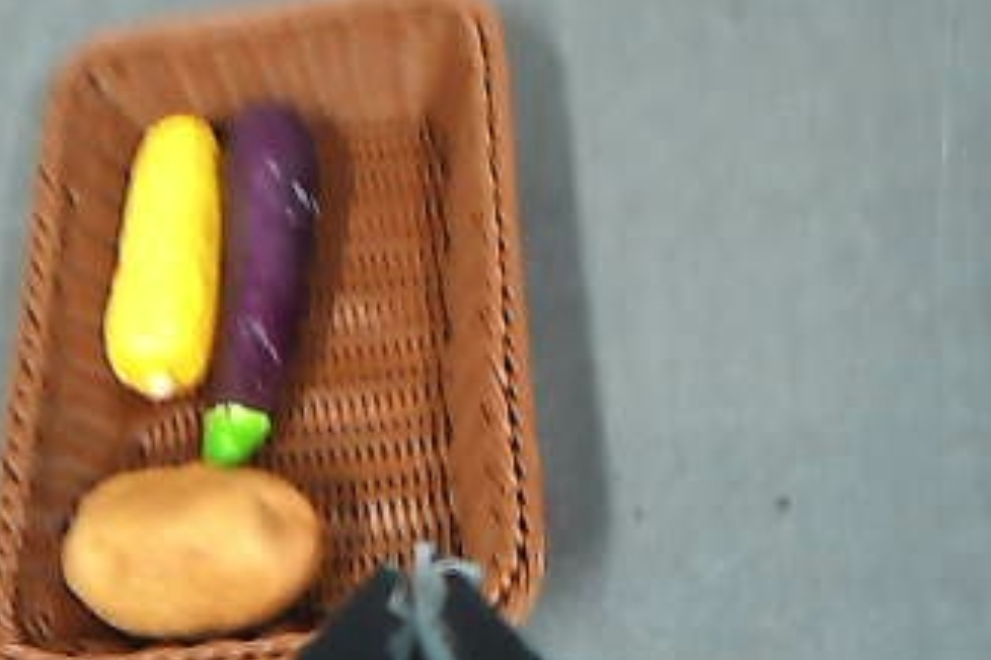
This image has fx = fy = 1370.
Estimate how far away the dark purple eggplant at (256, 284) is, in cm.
54.4
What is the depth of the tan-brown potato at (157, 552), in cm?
47.2
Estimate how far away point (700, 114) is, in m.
0.60
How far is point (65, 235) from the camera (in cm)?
54.8
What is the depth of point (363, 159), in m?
0.61
